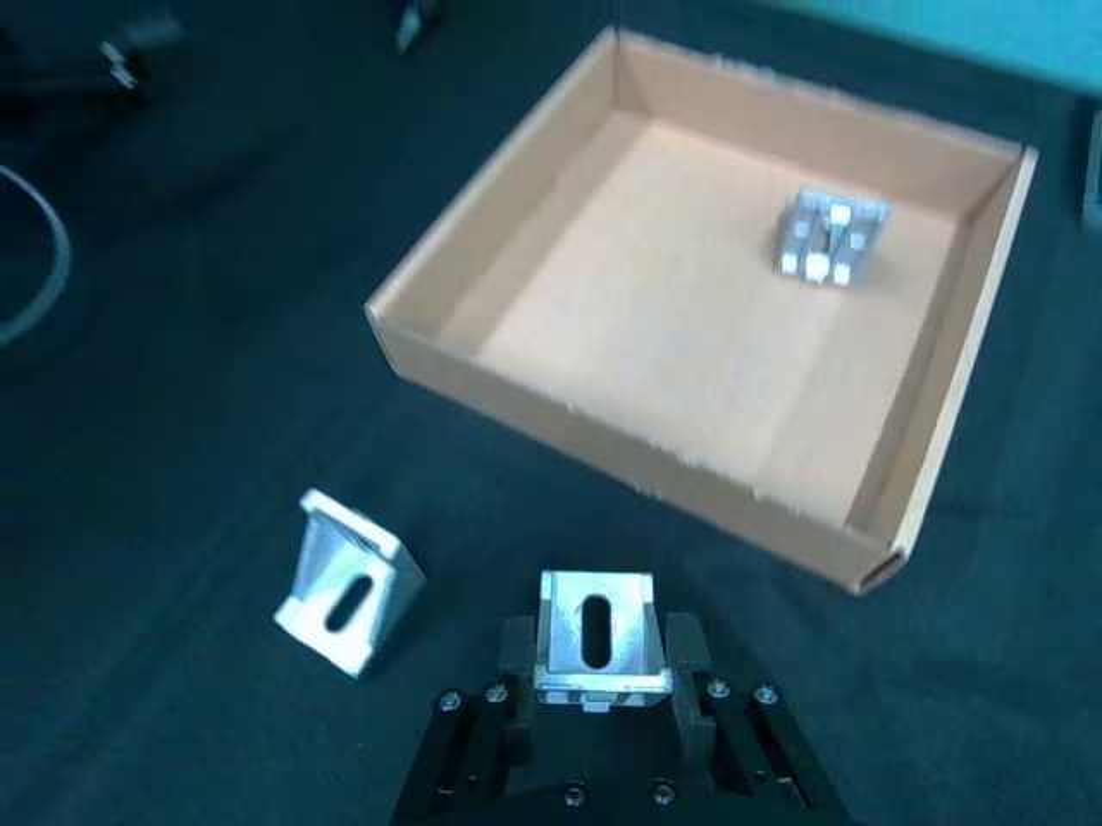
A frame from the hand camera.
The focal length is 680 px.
Operator: Would a 6.1 in slot accommodate the tan cardboard box widthwise?
Robot: no
